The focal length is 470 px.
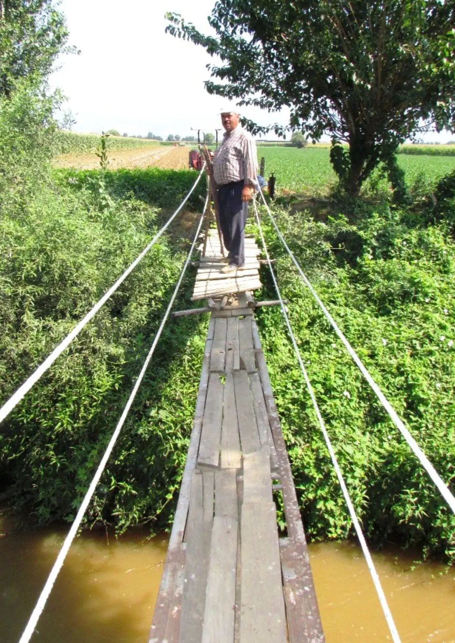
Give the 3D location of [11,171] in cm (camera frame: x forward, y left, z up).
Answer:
(636, 291, 202)

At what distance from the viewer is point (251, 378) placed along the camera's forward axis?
273 centimetres

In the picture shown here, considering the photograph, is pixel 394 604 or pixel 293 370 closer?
pixel 394 604

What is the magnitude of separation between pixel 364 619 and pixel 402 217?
17.6 feet

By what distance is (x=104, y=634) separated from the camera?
3198 millimetres

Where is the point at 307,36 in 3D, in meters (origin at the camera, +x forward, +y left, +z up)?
(6.24, -1.06, 3.77)

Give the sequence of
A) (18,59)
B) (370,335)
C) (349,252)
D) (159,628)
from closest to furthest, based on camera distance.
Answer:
(159,628) → (370,335) → (349,252) → (18,59)

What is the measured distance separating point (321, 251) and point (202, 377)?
371 centimetres

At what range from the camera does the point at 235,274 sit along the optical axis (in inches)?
164

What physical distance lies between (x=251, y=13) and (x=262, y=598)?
23.3ft

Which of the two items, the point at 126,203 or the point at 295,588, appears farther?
the point at 126,203

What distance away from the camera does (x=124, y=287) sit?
5.29 metres

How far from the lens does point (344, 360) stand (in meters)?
4.35

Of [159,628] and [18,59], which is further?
[18,59]

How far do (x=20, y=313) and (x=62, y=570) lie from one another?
240cm

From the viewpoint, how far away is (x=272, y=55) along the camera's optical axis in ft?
22.6

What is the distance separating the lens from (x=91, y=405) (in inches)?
163

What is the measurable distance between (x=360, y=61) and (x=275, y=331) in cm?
369

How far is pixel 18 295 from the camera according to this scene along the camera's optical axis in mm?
4704

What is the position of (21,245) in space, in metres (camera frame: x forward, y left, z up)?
(4.90, 2.13, 0.78)

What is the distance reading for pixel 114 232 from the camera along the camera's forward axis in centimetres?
559

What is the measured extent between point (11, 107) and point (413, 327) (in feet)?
20.5

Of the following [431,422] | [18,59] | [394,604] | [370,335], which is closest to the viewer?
[394,604]
